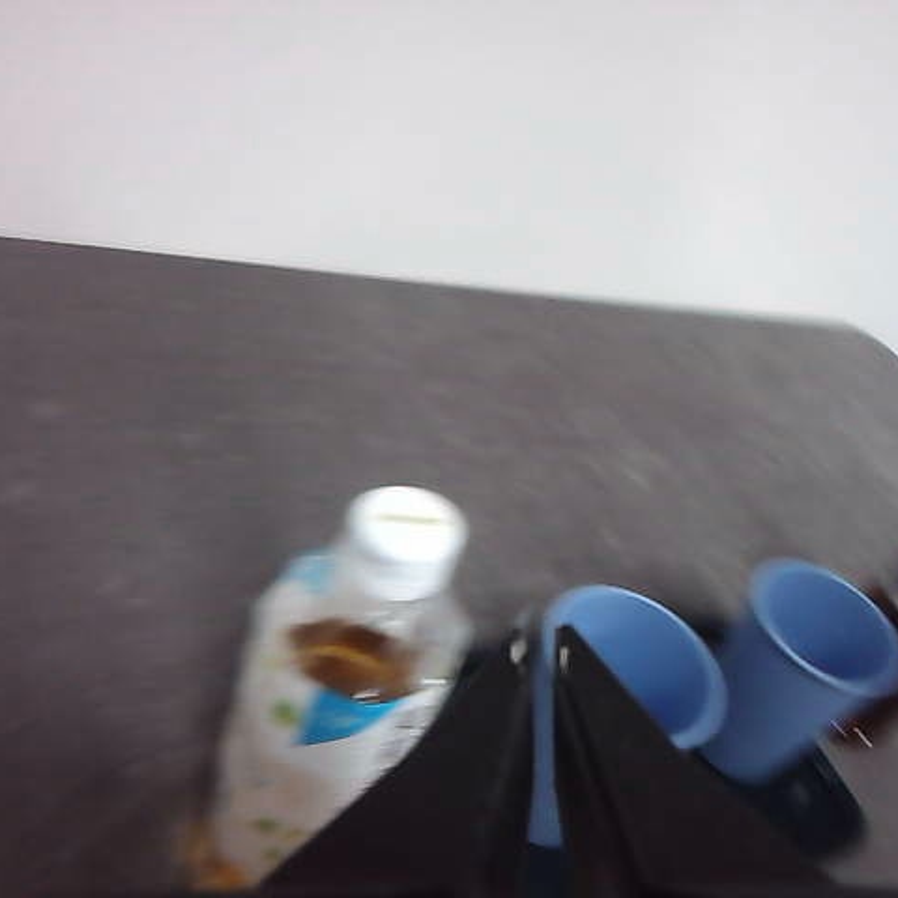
In a selfie-style mirrored version of this photo, is the cups at <633, 655> on the right side?
no
Scanning the image right to left, which of the cups at <633, 655> or the pale bottle at <347, 683> would the arm reach last?
the pale bottle
If the two were slid sideways, each keeping its distance from the camera, until they overlapped in the picture, which of the cups at <633, 655> or the pale bottle at <347, 683> would be partly hidden?
the cups
